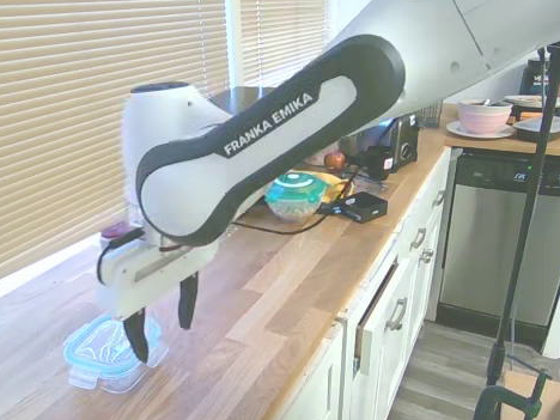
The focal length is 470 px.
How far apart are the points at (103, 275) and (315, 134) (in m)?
0.288
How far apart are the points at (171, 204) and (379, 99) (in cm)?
18.8
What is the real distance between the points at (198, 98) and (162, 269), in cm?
21.2
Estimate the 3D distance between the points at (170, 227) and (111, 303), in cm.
16.0
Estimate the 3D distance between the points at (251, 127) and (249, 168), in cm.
3.3
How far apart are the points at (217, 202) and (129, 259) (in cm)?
17.2
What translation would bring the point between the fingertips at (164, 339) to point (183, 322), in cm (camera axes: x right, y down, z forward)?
2.3, -1.8, 2.7
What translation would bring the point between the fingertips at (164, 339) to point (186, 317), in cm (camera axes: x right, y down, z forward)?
2.8, -2.7, 2.1
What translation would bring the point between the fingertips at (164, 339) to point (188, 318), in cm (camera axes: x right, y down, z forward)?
3.1, -2.5, 1.9
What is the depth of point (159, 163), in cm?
41.0
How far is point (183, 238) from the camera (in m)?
0.428
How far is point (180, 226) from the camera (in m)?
0.417
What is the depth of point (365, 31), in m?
0.353
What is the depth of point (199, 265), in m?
0.654
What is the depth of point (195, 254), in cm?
63.9
